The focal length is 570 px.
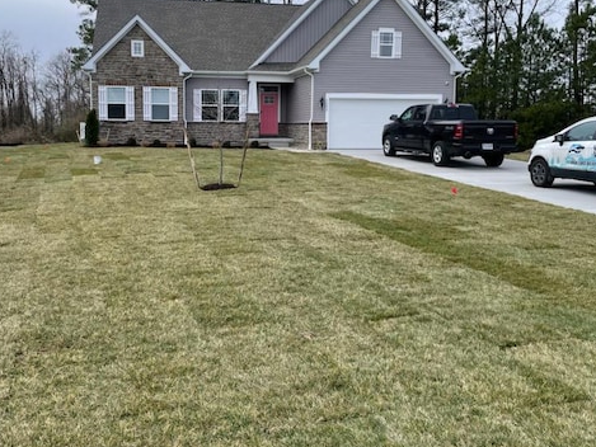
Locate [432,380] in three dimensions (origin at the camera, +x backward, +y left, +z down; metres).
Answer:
(-3.38, -0.77, 0.90)

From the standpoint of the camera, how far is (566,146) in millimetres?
11974

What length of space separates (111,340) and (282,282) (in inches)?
71.4

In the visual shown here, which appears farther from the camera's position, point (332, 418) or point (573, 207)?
point (573, 207)

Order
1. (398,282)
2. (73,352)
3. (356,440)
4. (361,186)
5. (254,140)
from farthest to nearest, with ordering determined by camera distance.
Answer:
(254,140) > (361,186) > (398,282) > (73,352) > (356,440)

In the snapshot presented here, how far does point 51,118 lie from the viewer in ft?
99.4

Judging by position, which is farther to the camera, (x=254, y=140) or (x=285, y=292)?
(x=254, y=140)

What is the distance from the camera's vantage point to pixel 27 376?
328 centimetres

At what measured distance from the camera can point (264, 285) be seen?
16.8 feet

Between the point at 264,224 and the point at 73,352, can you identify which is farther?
the point at 264,224

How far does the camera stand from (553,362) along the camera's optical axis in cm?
366

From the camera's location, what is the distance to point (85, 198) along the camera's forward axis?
31.5ft

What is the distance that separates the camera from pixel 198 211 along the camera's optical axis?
8.58 metres

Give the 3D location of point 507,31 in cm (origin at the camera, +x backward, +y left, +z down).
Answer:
(-3434, -1264, -1165)

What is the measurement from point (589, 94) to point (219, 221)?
21372mm

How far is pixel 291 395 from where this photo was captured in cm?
316

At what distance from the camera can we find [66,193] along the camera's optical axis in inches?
398

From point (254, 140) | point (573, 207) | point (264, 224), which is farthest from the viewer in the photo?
point (254, 140)

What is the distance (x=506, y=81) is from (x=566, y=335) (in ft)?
80.3

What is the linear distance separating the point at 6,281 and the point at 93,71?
60.8ft

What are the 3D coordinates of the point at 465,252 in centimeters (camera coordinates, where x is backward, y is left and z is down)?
(-656, -190, 32)

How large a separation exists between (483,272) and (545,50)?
22647 mm

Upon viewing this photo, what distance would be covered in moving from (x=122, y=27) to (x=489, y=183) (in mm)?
17451
